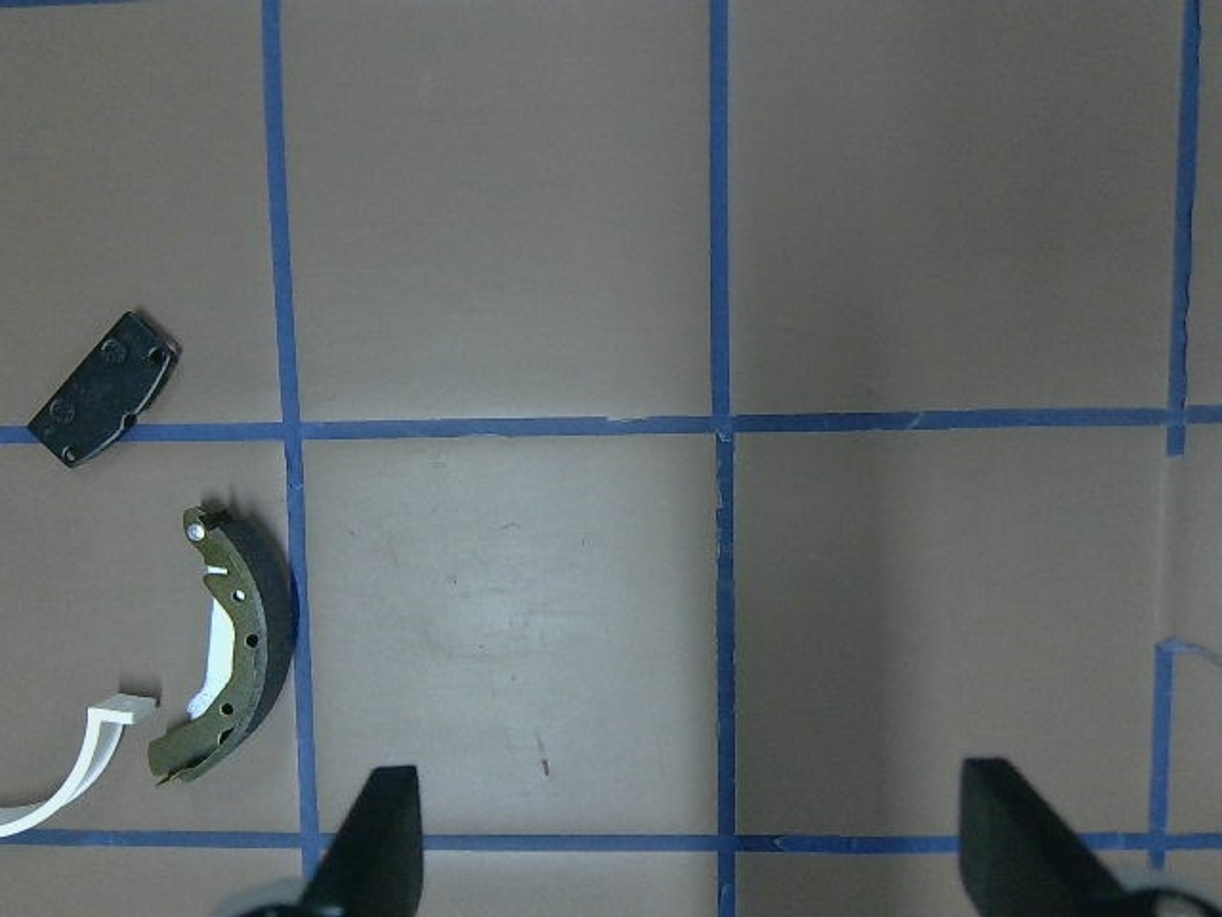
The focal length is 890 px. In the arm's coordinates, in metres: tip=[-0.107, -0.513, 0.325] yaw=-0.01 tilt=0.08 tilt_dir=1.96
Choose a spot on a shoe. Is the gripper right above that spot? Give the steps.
Shoe: at (241, 640)
Spot straight below the gripper: (662, 541)
Error right in the picture ≈ -0.230 m
Error up in the picture ≈ -0.047 m
Picture right, in the arm's axes = (cos(yaw), sin(yaw)) = (cos(-0.01), sin(-0.01)) = (1.000, -0.010)
Picture up, in the arm's axes = (-sin(yaw), cos(yaw)) = (0.010, 1.000)
Move = error right · picture right + error up · picture up = -0.230 · (1.000, -0.010) + (-0.047) · (0.010, 1.000) = (-0.230, -0.045) m
Goal = tip + move = (-0.107, -0.513) + (-0.230, -0.045) = (-0.337, -0.558) m
Length of the move = √((-0.230)² + (-0.045)²) = 0.234 m
Lined up (within 0.02 m)? 0.234 ≥ 0.02, so no
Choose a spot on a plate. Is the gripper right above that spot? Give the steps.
Plate: at (107, 390)
Spot straight below the gripper: (662, 541)
Error right in the picture ≈ -0.301 m
Error up in the picture ≈ 0.090 m
Picture right, in the arm's axes = (cos(yaw), sin(yaw)) = (cos(-0.01), sin(-0.01)) = (1.000, -0.010)
Picture up, in the arm's axes = (-sin(yaw), cos(yaw)) = (0.010, 1.000)
Move = error right · picture right + error up · picture up = -0.301 · (1.000, -0.010) + 0.090 · (0.010, 1.000) = (-0.300, 0.093) m
Goal = tip + move = (-0.107, -0.513) + (-0.300, 0.093) = (-0.407, -0.420) m
Length of the move = √((-0.300)² + 0.093²) = 0.314 m
Lined up (within 0.02 m)? 0.314 ≥ 0.02, so no
